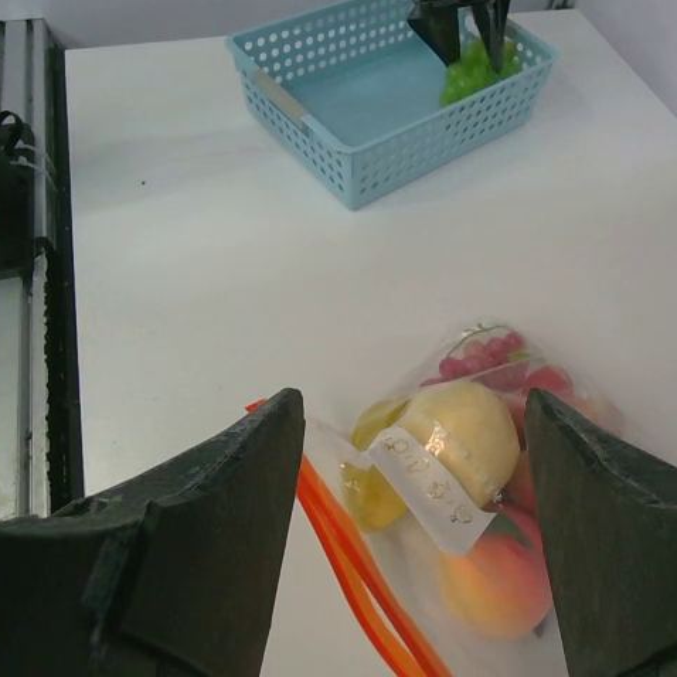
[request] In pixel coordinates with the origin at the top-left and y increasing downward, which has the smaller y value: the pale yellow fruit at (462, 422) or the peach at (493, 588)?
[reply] The pale yellow fruit.
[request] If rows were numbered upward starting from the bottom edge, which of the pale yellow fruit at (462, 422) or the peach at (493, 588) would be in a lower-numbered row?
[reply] The peach.
